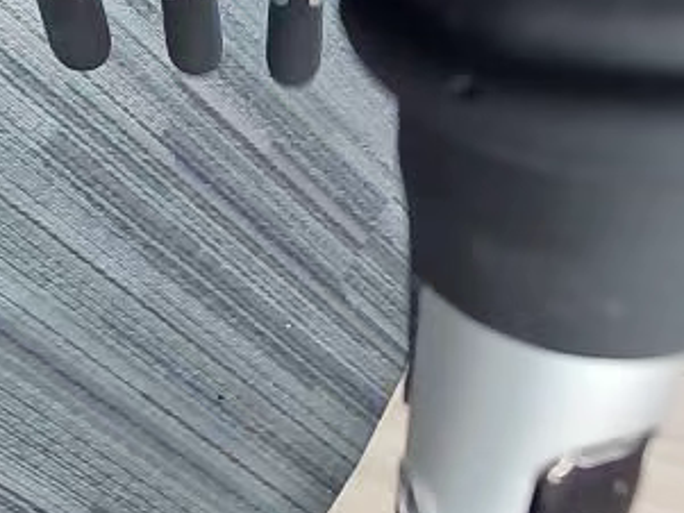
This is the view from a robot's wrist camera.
Q: How do the point at column 57, row 128 and the point at column 323, row 339 compare, which is closer to the camera? Use a full sentence.
A: Between the point at column 57, row 128 and the point at column 323, row 339, the lens is nearest to the point at column 57, row 128.
Q: How do the point at column 226, row 289 and the point at column 446, row 443 compare, which is closer to the camera? Use a full sentence.
A: Between the point at column 226, row 289 and the point at column 446, row 443, the lens is nearest to the point at column 446, row 443.
Q: What's the depth to the point at column 248, row 32? Roughly is fine. Use a full sentence.
A: The distance between the lens and the point at column 248, row 32 is 0.68 m.
Q: How far away does the point at column 160, row 366 sit from the point where this was shot? Roughly is fine. Use a full sentence.
A: In this image, the depth of the point at column 160, row 366 is roughly 0.62 m.
